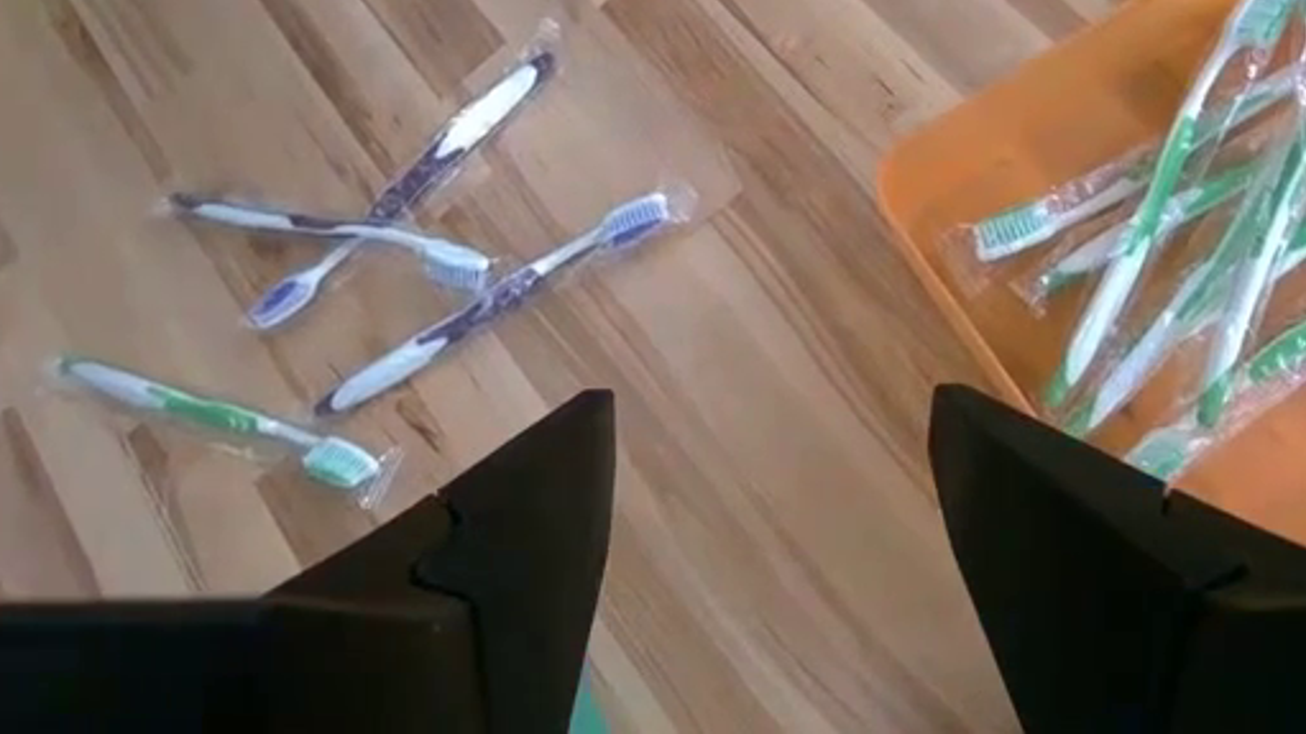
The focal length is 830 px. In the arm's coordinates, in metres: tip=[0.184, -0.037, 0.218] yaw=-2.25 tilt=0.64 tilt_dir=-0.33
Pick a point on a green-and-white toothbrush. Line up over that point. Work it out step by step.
Green-and-white toothbrush: pixel (1258, 21)
Spot straight below the gripper: (880, 456)
Gap right in the picture ≈ 0.148 m
Gap up in the picture ≈ 0.156 m
Picture right, in the arm's axes = (cos(yaw), sin(yaw)) = (cos(-2.25), sin(-2.25)) = (-0.628, -0.778)
Picture up, in the arm's axes = (-sin(yaw), cos(yaw)) = (0.778, -0.628)
Move = gap right × picture right + gap up × picture up = 0.148 × (-0.628, -0.778) + 0.156 × (0.778, -0.628) = (0.028, -0.213) m
New position = tip + move = (0.184, -0.037) + (0.028, -0.213) = (0.212, -0.250) m
Length of the move = √(0.028² + (-0.213)²) = 0.215 m
Lined up already (within 0.02 m)? 0.215 ≥ 0.02, so no
